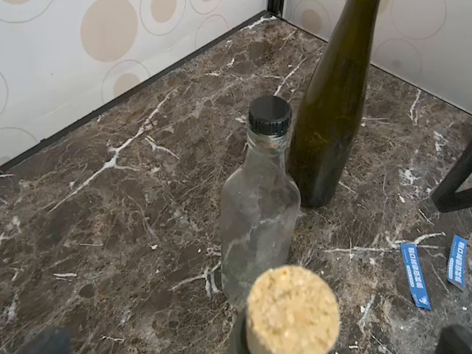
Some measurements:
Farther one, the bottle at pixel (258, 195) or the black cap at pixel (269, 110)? The bottle.
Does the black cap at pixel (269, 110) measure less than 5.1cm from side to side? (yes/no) Yes.
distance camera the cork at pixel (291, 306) Approximately 8.9cm.
